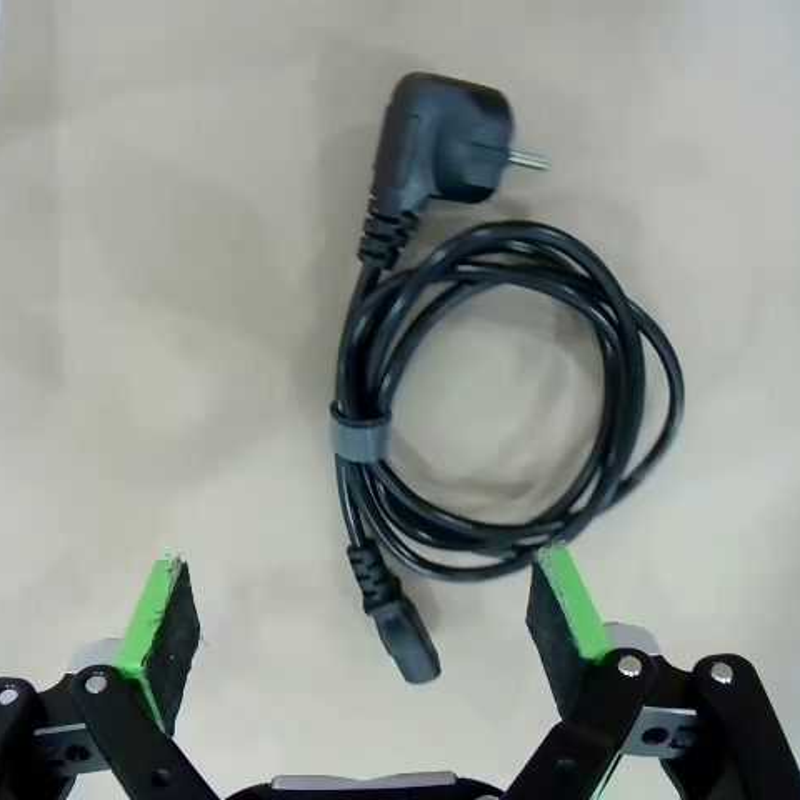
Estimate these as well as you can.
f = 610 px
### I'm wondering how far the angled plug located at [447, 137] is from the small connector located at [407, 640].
about 18.0 centimetres

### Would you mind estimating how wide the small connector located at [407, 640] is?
about 1.8 centimetres

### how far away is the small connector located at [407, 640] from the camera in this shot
about 22.5 centimetres

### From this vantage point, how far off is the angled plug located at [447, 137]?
about 15.3 centimetres

